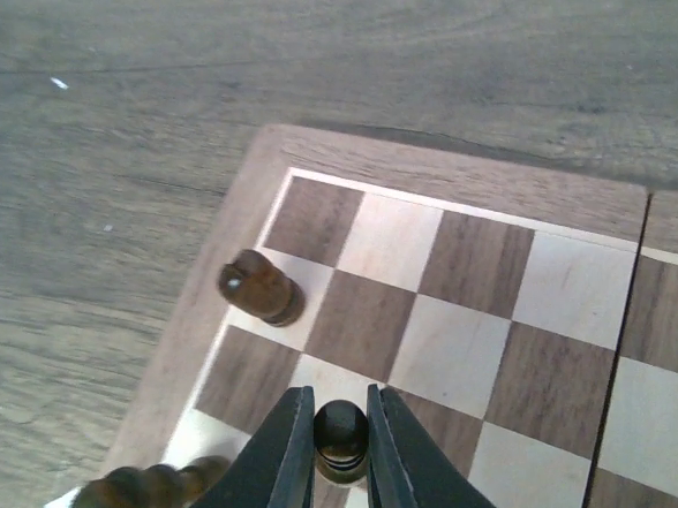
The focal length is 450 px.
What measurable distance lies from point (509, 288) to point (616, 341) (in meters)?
0.032

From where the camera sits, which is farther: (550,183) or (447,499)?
(550,183)

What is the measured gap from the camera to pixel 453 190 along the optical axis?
15.7 cm

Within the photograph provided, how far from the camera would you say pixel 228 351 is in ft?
0.515

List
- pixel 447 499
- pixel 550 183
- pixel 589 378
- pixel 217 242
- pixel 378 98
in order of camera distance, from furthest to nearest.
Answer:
pixel 378 98 > pixel 217 242 > pixel 550 183 > pixel 589 378 > pixel 447 499

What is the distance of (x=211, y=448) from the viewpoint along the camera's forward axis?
147 millimetres

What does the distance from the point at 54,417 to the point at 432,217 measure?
0.596ft

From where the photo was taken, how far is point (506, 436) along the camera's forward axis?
12.7 cm

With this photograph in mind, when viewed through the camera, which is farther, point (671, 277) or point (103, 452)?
point (103, 452)

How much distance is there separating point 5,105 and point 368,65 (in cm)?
23.3

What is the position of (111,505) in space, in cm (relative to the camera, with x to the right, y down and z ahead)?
(-5.0, 5.6, 9.8)

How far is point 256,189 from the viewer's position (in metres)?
0.177

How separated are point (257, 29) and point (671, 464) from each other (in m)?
0.256

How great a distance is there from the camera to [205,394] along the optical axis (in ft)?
0.504

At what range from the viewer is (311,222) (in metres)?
0.166

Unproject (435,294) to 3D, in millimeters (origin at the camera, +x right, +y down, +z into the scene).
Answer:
(31, 13, 146)

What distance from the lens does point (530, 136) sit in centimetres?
18.4

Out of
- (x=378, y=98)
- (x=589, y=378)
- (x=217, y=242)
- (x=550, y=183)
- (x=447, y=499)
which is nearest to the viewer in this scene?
(x=447, y=499)

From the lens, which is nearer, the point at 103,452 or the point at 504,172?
the point at 504,172

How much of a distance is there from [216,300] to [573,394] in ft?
0.393

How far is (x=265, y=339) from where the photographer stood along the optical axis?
155mm

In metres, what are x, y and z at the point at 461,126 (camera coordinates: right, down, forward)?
(0.053, -0.055, 0.194)
